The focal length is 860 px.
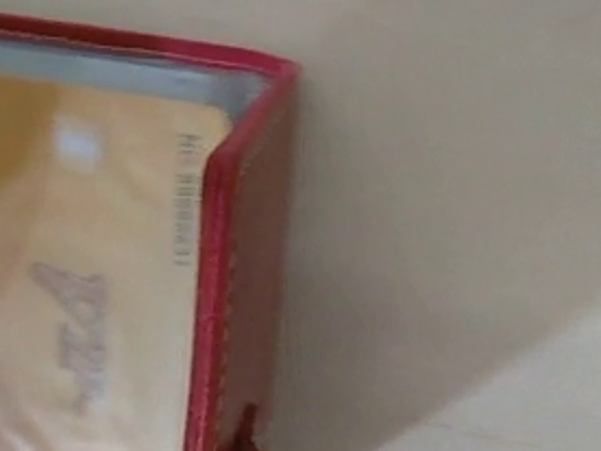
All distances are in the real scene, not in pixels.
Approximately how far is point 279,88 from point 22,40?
0.054 meters

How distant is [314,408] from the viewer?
176 millimetres

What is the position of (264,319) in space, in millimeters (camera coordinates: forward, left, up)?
(161, 7, -18)

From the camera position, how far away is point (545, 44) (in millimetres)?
146

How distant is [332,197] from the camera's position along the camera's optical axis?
163 mm

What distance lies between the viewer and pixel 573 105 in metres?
0.147

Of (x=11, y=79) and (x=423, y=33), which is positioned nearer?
(x=423, y=33)

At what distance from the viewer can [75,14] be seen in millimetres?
166

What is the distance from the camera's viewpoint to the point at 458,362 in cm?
16.5

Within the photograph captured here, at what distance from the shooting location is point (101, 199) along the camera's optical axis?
0.575 ft

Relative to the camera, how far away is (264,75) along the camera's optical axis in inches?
6.27

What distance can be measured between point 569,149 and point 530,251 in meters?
0.020

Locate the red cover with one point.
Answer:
(251,223)

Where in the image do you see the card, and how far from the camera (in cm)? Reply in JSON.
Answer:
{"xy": [70, 293], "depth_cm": 18.4}

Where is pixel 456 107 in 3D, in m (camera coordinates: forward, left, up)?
(0.153, -0.027, 0.020)

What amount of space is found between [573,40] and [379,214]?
1.77 inches

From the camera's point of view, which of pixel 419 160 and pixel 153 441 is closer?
pixel 419 160

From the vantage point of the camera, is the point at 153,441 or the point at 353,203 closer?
the point at 353,203
